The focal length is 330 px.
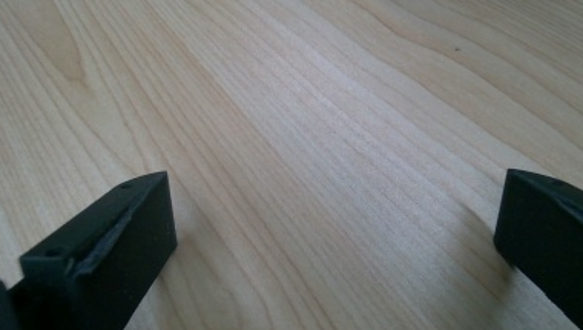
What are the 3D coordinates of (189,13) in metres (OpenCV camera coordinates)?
(-0.059, -0.088, 0.192)

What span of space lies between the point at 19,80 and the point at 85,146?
0.07 m

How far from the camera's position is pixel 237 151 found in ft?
0.49

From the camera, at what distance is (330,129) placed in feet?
0.49

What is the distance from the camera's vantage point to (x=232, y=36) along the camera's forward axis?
181mm

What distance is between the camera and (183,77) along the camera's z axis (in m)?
0.17

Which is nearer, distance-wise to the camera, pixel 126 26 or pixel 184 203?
pixel 184 203

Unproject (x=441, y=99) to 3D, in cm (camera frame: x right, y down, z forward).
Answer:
(6.8, -3.0, 14.9)

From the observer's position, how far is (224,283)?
124mm

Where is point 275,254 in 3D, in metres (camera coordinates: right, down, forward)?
(-0.006, 0.034, 0.127)

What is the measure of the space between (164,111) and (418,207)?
0.12m

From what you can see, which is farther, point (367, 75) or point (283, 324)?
point (367, 75)

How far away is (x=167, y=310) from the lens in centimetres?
11.2

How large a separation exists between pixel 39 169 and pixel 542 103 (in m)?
0.23

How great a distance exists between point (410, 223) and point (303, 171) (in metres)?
0.05

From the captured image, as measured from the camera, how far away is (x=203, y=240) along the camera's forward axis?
13.2cm

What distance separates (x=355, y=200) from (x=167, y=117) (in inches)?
3.77

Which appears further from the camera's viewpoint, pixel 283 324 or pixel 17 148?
pixel 17 148

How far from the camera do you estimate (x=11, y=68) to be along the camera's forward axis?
0.19m

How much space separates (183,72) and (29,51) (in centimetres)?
9.6

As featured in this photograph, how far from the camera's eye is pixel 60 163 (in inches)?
6.13
